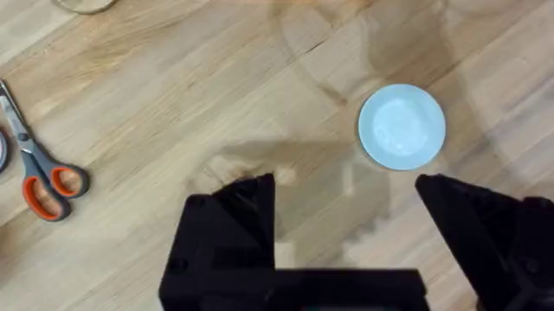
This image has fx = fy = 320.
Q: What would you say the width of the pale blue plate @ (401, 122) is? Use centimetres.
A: approximately 11.3 centimetres
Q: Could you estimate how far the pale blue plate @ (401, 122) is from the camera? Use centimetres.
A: approximately 41.9 centimetres
